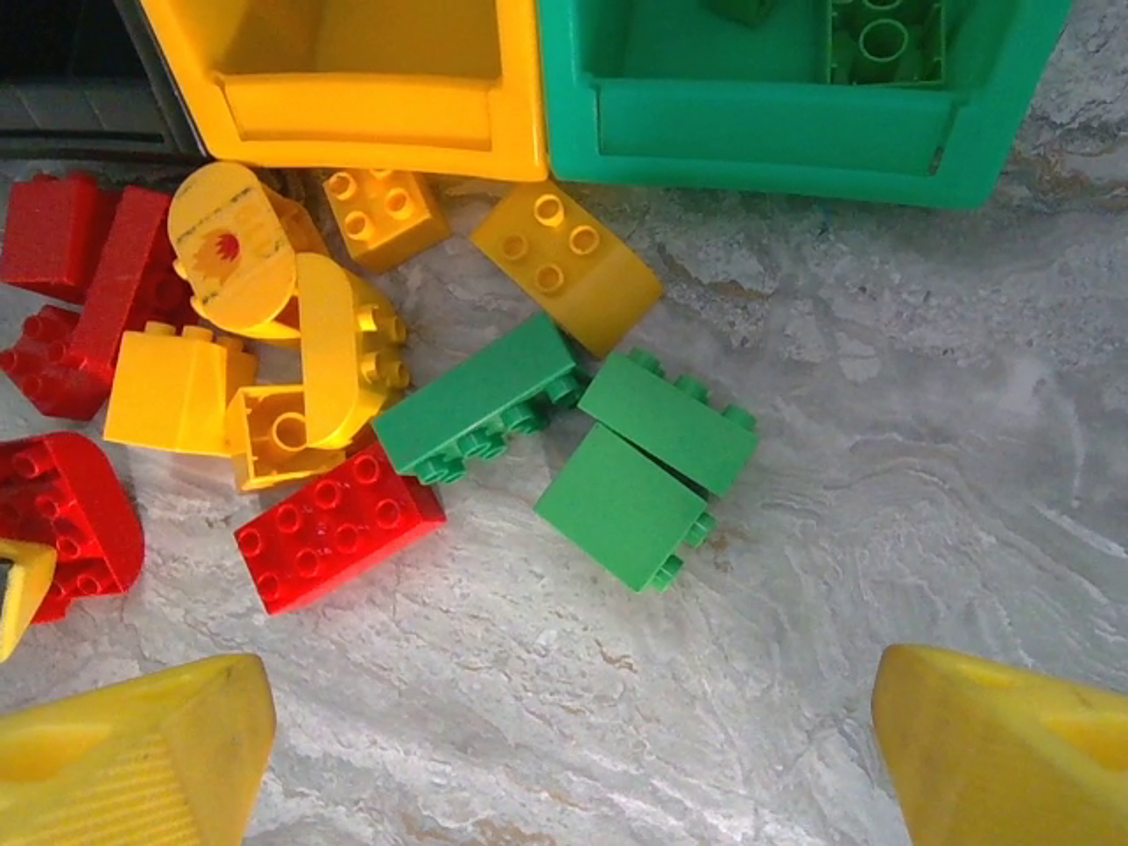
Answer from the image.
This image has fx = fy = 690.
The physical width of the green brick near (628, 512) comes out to 38 millimetres.
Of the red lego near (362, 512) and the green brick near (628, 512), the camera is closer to the green brick.
